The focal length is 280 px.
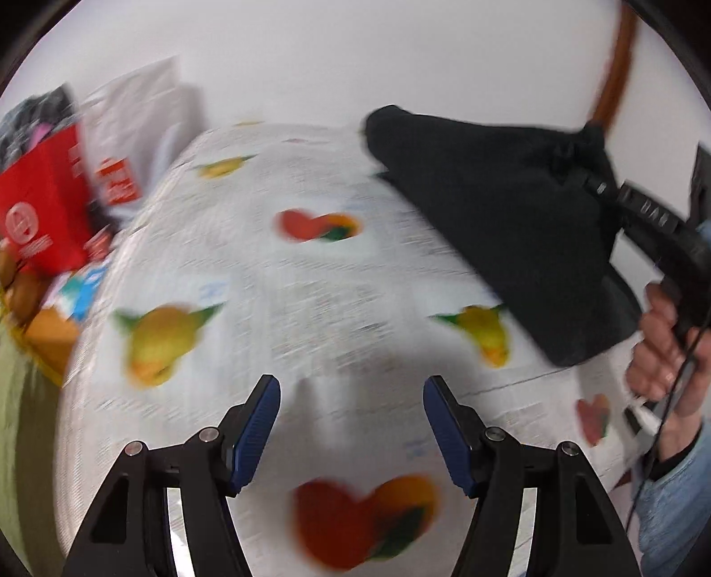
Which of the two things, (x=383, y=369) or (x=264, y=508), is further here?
(x=383, y=369)

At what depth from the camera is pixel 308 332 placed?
171 millimetres

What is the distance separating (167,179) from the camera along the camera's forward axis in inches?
10.53

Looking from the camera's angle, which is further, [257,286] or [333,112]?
[333,112]

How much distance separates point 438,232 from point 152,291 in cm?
27.5

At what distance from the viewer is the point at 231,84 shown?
1.256 ft

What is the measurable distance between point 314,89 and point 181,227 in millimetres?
400

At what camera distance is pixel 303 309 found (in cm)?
18.1

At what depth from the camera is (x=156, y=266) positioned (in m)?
0.178

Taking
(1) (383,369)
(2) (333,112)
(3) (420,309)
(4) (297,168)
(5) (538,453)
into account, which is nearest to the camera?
(5) (538,453)

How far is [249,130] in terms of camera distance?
406mm

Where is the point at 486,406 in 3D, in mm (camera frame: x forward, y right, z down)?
(163, 91, 79)

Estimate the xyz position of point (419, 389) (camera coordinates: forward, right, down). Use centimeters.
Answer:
(16.6, 4.1, 6.4)

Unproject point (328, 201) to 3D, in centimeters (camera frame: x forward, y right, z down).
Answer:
(28.3, -2.8, -9.2)

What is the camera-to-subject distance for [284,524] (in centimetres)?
9.7

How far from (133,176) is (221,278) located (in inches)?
14.63

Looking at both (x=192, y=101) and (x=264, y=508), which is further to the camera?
(x=192, y=101)

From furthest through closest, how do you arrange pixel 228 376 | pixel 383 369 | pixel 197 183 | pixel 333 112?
1. pixel 333 112
2. pixel 197 183
3. pixel 383 369
4. pixel 228 376

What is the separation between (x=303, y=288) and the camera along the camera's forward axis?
193 mm

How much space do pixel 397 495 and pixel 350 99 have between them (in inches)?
23.38

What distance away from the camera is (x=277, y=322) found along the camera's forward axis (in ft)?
0.557

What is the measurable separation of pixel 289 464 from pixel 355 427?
0.139 feet

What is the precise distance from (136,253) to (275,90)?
422 mm
